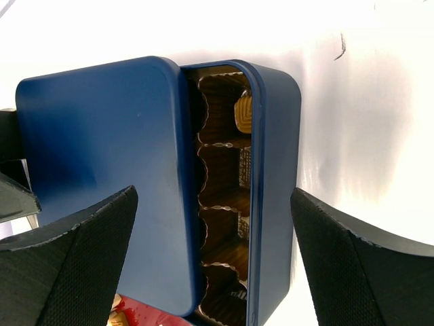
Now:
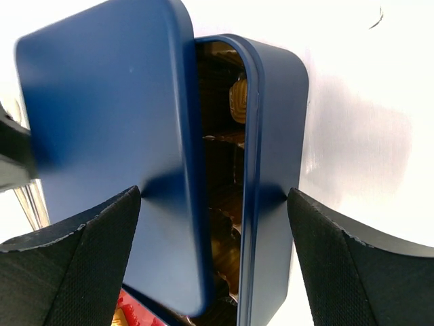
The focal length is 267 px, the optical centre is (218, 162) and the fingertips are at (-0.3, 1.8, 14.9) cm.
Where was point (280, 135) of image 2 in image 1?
[278, 141]
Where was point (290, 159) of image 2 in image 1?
[288, 162]
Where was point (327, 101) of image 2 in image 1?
[317, 112]
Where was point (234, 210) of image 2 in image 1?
[242, 206]
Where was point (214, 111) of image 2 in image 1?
[221, 123]
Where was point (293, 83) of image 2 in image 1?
[289, 98]
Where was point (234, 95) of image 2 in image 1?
[238, 109]
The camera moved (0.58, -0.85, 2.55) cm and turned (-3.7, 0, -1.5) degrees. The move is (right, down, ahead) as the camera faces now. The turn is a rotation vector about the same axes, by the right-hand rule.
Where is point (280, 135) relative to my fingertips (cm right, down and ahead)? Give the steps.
In image 1: (278, 141)
Lens distortion: small
With the camera's turn undone = (278, 141) rotated by (3.7, 0, 1.5) degrees = (279, 125)
Disparity in y = 125 - 135 = -10 px
Pixels from centre = 125 - 162 = -37 px
Depth = (focal length * move down - pixels from centre * move ahead) / disparity = (267 * (-0.85) - (-37) * 2.55) / (-10) = (-226.95 - (-94.35)) / (-10) = -132.6 / (-10) = 13.3 cm
Right of the camera = (x - centre x) * depth / focal length = (280 - 218) * 13.3 / 267 = 3.1 cm
Down from the camera = (y - centre y) * depth / focal length = (135 - 162) * 13.3 / 267 = -1.3 cm
Offset = (right, down, depth) - fingertips = (3.1, -1.3, 13.3) - (-0.3, 1.8, 14.9) = (3.4, -3.1, -1.6) cm
Between the fingers? no
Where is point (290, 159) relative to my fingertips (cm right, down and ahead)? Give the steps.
In image 1: (288, 162)
Lens distortion: small, but the parallax is too slight for a reliable depth
Estimated depth ~ 14.6 cm
Right of the camera = (x - centre x) * depth / focal length = (290 - 218) * 14.6 / 267 = 3.9 cm
Down from the camera = (y - centre y) * depth / focal length = (159 - 162) * 14.6 / 267 = -0.2 cm
Offset = (right, down, depth) - fingertips = (3.9, -0.2, 14.6) - (-0.3, 1.8, 14.9) = (4.2, -2.0, -0.3) cm
Between the fingers? maybe
